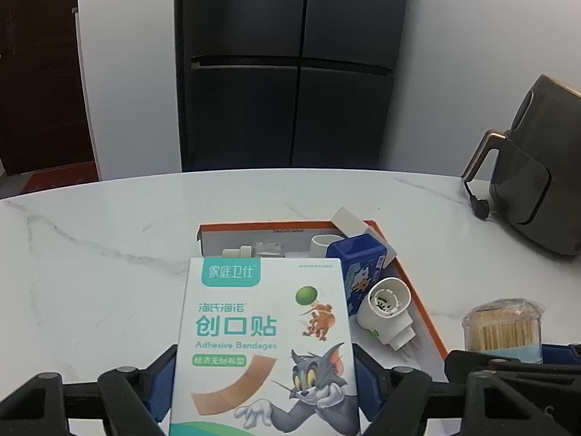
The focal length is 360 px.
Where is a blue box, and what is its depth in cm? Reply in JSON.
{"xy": [361, 253], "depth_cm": 34.2}
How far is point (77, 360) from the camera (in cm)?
33.5
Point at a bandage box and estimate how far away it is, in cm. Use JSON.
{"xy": [265, 370], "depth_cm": 12.7}
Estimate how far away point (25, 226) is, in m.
0.500
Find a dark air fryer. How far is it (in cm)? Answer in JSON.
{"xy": [559, 168], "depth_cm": 43.3}
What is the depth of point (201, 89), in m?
1.192
